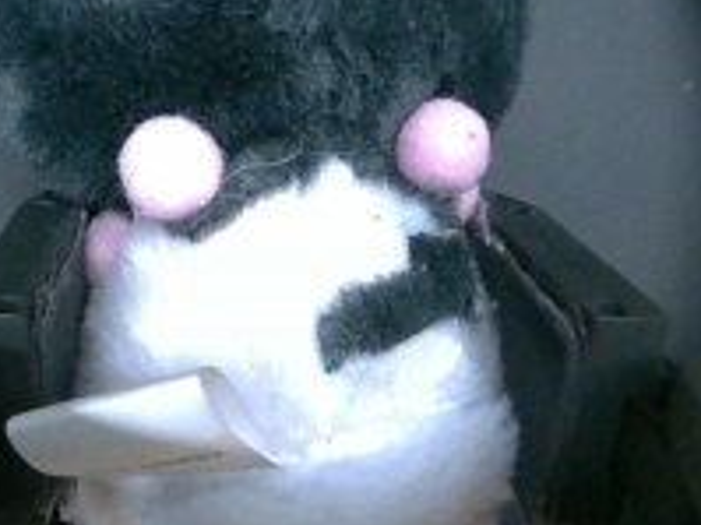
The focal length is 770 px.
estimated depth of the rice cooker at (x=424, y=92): Not found
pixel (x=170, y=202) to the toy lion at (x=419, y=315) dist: Not found
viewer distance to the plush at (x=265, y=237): 6.6 centimetres
